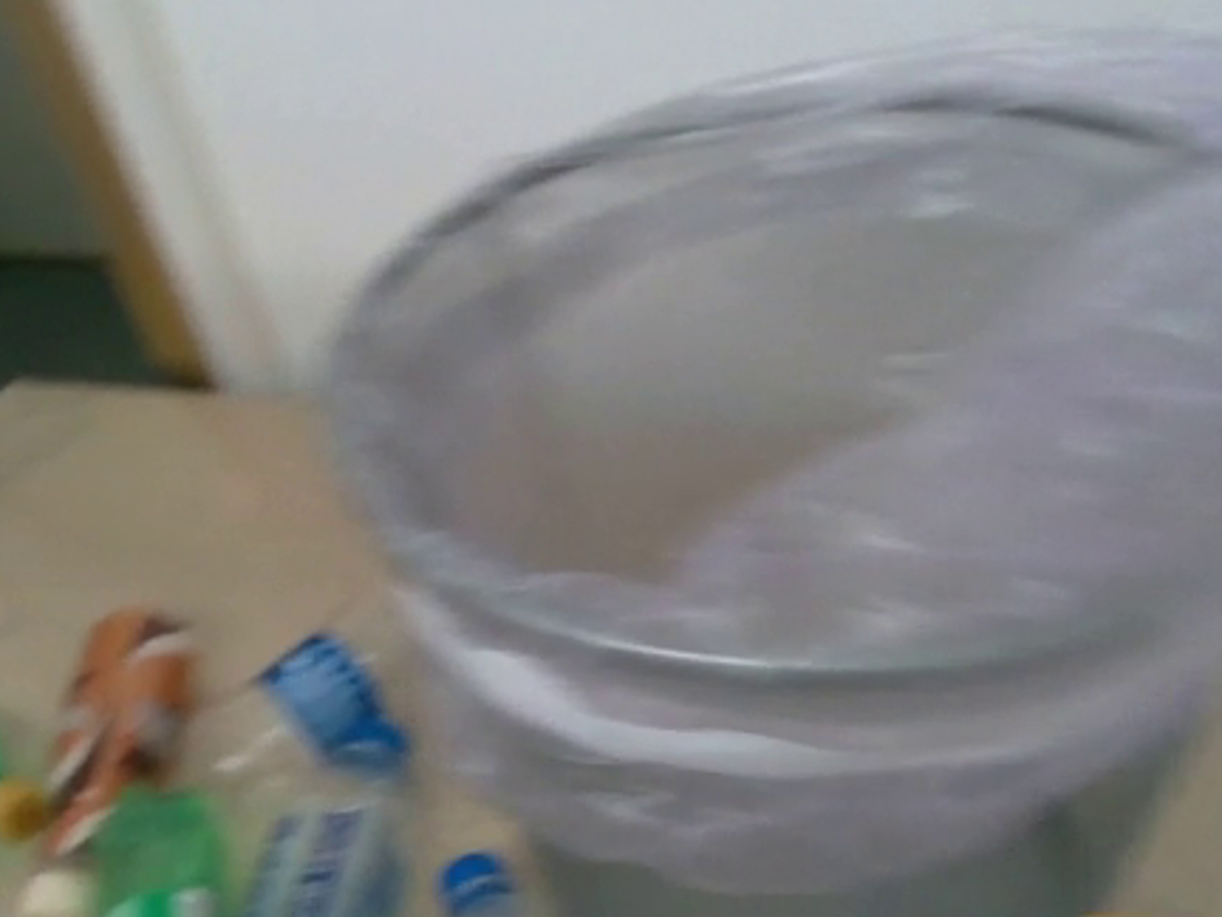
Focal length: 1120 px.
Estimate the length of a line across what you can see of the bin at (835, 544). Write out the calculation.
Real size: about 28.0 cm
Opposite edges: (786, 70), (1109, 889)
Size in pixels = sqrt((1109 - 786)^2 + (889 - 70)^2) = 880 px
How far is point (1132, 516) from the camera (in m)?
0.198
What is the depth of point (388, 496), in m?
0.263
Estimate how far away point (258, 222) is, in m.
0.774
